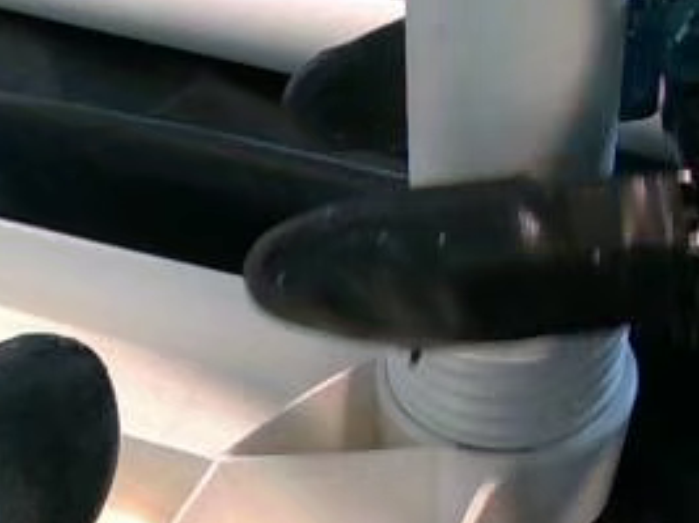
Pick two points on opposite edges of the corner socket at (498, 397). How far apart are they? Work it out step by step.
True size ≈ 5.1 cm
Edges: (386, 408), (633, 385)
Apparent size = √((633 − 386)² + (408 − 385)²) = 248 px
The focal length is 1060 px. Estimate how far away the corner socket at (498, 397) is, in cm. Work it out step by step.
Distance = focal length × true size ÷ apparent size = 1060 × 5.1 ÷ 248 = 21.8 cm
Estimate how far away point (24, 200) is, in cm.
29.9
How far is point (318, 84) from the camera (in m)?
0.245
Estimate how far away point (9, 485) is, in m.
0.078
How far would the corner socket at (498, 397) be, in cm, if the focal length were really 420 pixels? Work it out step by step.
Distance = focal length × true size ÷ apparent size = 420 × 5.1 ÷ 248 = 8.6 cm
